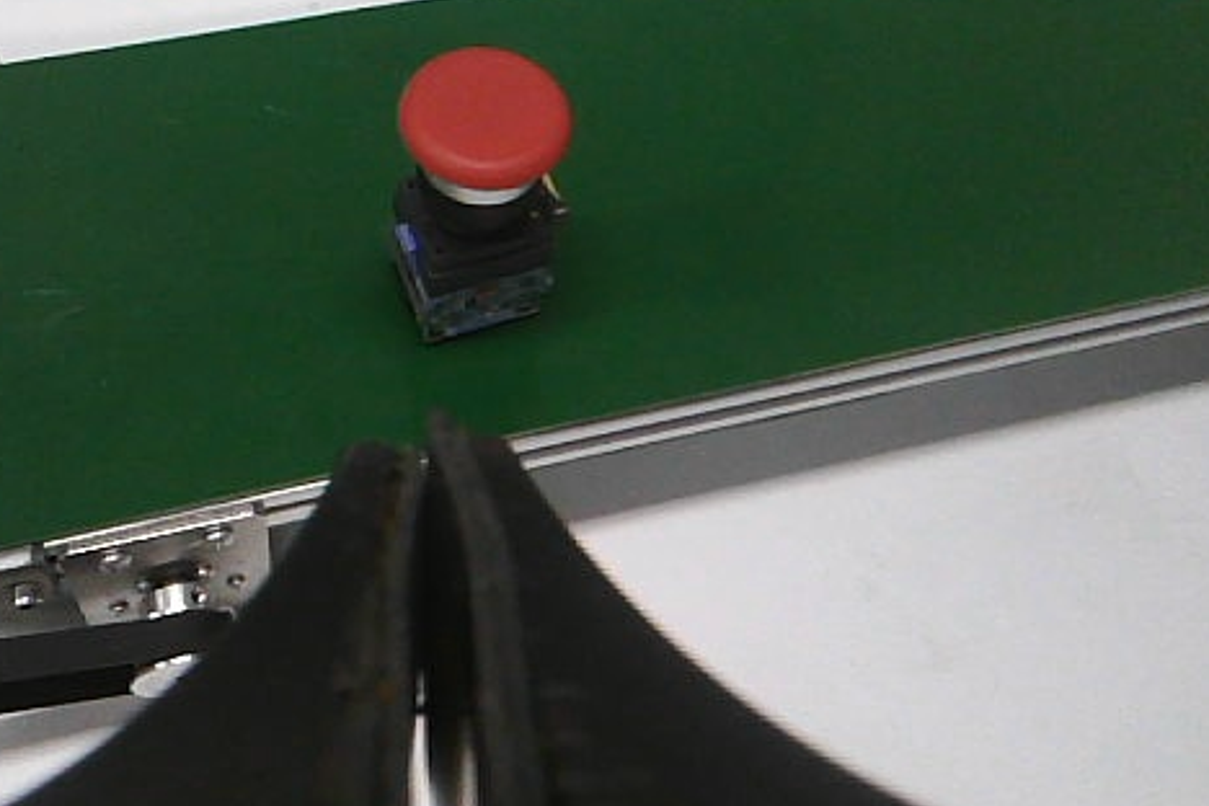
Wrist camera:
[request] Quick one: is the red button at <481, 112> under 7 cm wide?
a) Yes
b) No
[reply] a) Yes
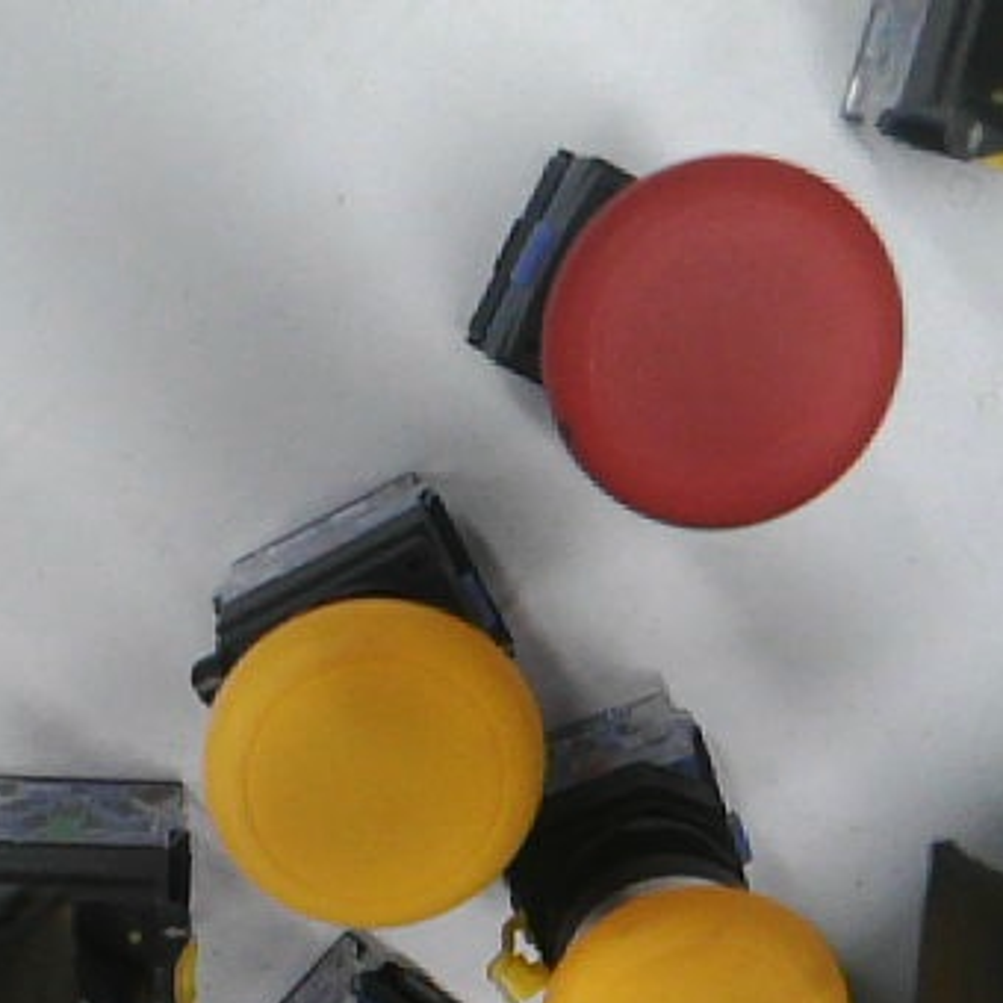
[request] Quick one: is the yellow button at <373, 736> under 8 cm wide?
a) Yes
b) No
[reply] a) Yes
